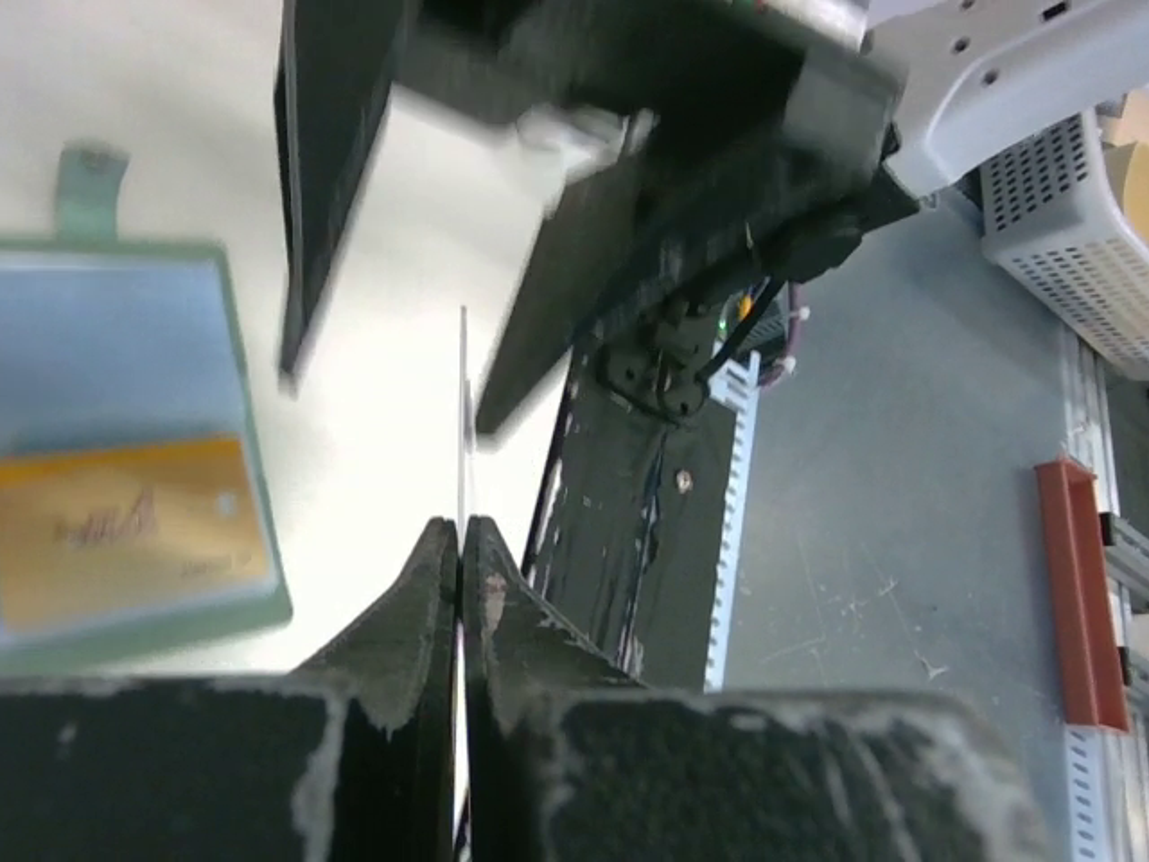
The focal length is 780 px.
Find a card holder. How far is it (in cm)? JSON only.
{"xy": [114, 492], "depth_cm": 26.7}
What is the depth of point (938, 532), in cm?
53.7
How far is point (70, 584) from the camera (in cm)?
25.3
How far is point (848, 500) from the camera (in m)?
0.49
